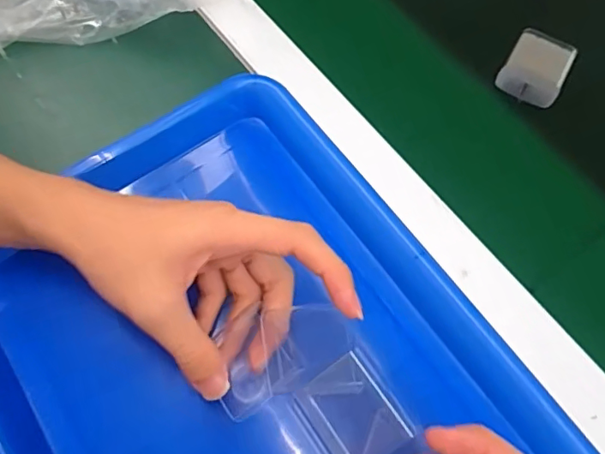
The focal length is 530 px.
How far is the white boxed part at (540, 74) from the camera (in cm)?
39.3
